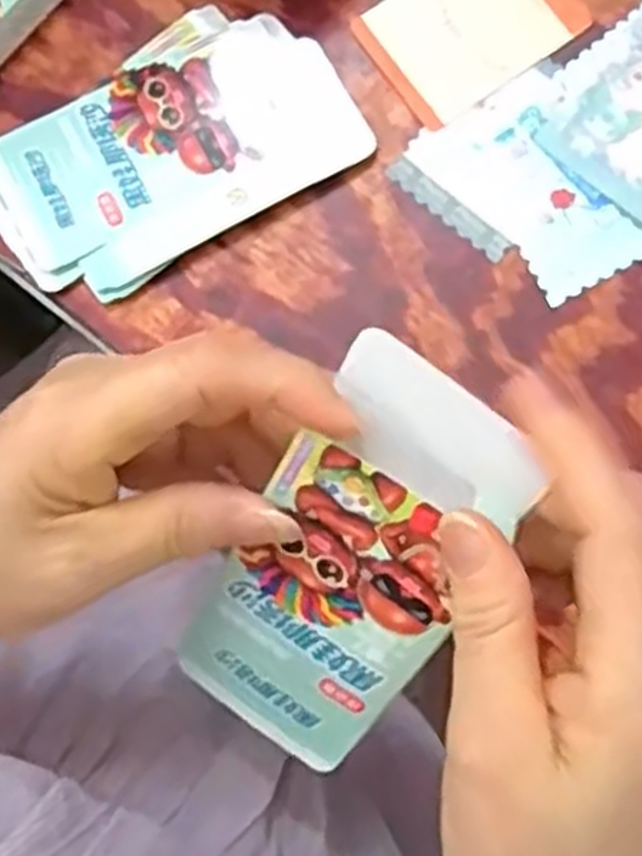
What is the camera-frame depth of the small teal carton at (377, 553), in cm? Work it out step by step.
Opposite edges: (466, 391), (243, 721)
Actual span across the view ≈ 11.7 cm
Span in pixels = √((466 - 243)² + (721 - 391)²) = 398 px
Focal length ≈ 970 px
Depth = focal length × actual span / span in pixels = 970 × 11.7 / 398 = 28.5 cm
